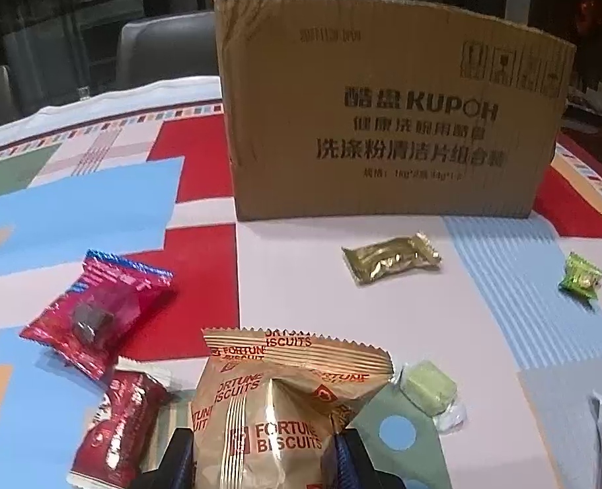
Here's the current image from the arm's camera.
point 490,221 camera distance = 11.4 in
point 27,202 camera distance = 13.1 in
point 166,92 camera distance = 23.1 in
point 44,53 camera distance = 49.1 in
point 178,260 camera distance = 9.8 in
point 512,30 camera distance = 8.0 in
